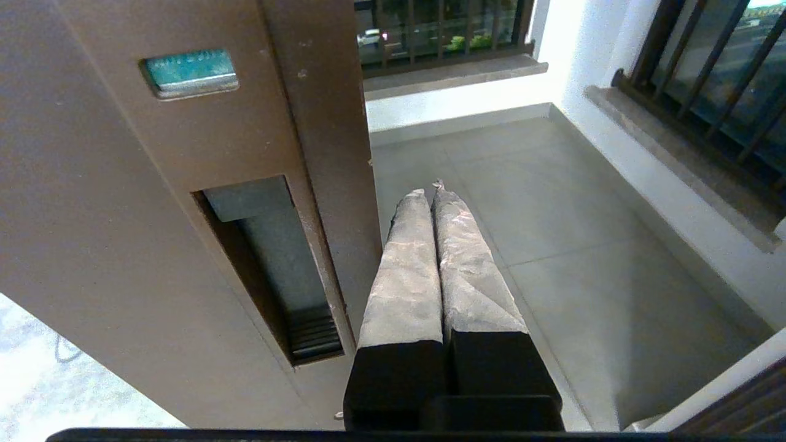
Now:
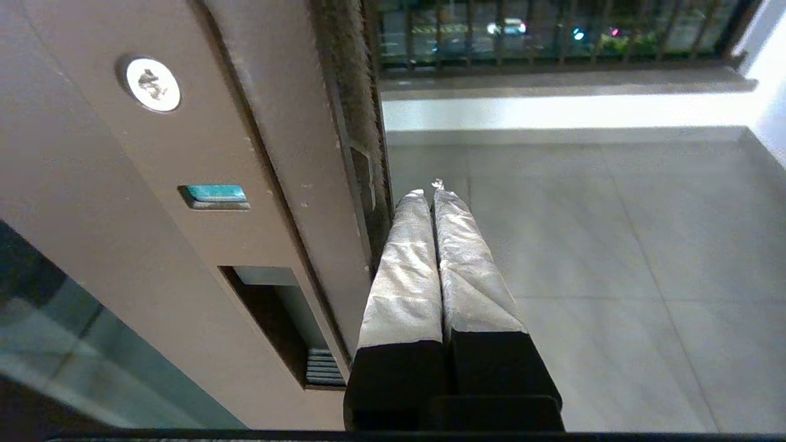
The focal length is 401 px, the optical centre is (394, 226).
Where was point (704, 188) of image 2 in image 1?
[527, 160]
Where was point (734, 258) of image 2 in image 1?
[557, 216]
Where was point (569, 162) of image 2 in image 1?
[413, 156]
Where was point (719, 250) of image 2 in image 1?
[545, 212]
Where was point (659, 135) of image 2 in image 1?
[486, 119]
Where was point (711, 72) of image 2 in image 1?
[512, 59]
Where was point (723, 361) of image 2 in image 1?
[557, 307]
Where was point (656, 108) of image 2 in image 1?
[477, 96]
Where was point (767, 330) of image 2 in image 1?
[586, 272]
